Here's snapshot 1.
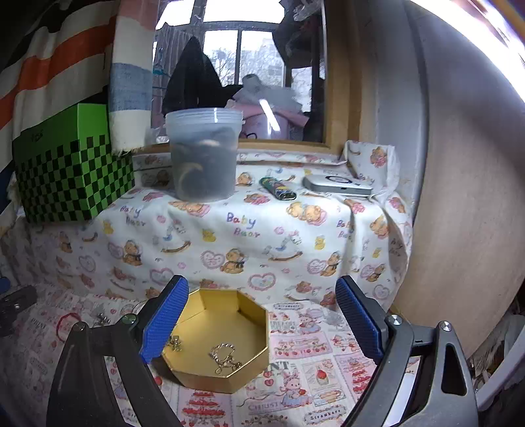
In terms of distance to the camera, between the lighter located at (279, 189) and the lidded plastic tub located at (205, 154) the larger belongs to the lighter.
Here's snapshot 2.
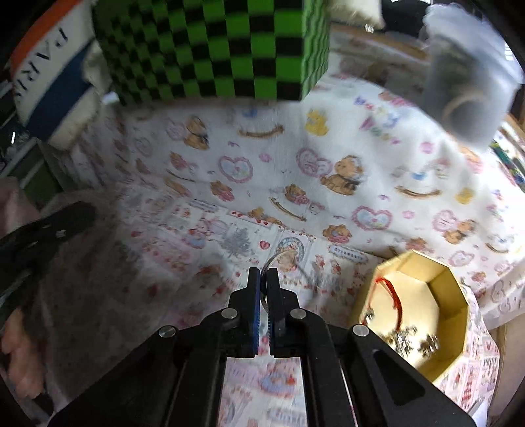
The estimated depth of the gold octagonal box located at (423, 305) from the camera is 14.4 cm.
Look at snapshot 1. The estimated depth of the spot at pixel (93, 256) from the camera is 20.6 cm.
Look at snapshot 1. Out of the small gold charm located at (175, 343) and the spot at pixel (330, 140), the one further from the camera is the spot at pixel (330, 140).
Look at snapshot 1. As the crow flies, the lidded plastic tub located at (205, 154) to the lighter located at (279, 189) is 9.7 cm.
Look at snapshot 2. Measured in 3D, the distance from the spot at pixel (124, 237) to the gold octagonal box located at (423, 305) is 34.7 cm.
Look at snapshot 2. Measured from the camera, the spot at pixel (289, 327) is 7.1 cm away.
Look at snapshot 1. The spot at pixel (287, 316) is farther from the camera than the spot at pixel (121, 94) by 8.8 cm.
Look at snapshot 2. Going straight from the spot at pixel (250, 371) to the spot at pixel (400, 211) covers 17.8 cm.
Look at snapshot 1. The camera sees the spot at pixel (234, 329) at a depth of 21.7 cm.
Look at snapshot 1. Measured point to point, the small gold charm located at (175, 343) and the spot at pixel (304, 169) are 30.8 cm apart.
